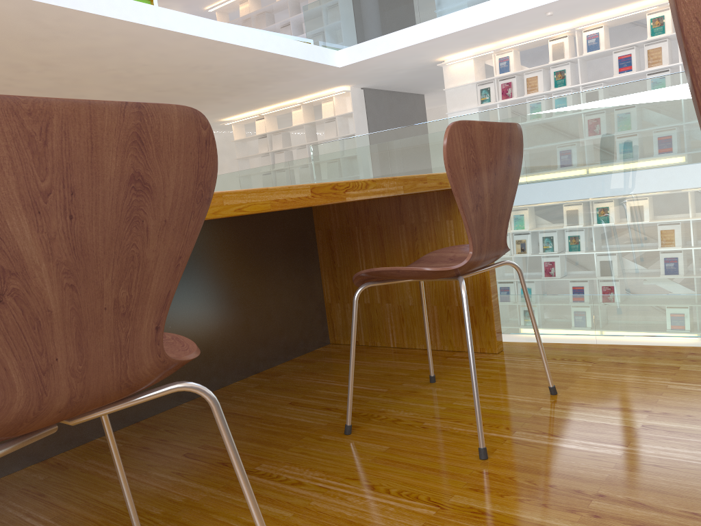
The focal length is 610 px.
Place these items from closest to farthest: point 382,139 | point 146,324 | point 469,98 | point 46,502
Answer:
point 146,324
point 46,502
point 382,139
point 469,98

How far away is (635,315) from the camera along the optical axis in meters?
1.87

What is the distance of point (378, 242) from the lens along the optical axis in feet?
7.30

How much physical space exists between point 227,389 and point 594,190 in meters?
1.33

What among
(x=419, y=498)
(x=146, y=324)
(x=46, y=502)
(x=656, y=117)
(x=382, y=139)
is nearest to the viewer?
(x=146, y=324)

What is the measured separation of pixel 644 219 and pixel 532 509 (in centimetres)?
111

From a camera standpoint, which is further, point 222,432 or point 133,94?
point 133,94

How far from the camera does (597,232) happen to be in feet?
6.21

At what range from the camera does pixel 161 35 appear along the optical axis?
6.39 metres

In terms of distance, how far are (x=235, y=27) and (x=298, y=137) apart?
7764 millimetres

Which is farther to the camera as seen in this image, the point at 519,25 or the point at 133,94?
the point at 133,94

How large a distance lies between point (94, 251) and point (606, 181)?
5.37 ft

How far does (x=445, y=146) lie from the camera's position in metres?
1.20

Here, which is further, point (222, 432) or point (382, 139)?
point (382, 139)

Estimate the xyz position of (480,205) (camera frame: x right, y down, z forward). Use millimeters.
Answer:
(282, -126, 1318)

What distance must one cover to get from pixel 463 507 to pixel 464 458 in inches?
7.7

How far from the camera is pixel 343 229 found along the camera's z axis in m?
2.31

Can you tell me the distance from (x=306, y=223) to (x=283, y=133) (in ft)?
28.4

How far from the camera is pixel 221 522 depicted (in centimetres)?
113

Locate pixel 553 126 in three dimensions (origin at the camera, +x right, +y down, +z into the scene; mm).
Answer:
(641, -432, 1918)

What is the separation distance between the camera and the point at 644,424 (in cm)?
132

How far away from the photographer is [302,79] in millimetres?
8537

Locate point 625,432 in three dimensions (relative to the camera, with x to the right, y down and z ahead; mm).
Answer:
(584, 360, 1290)
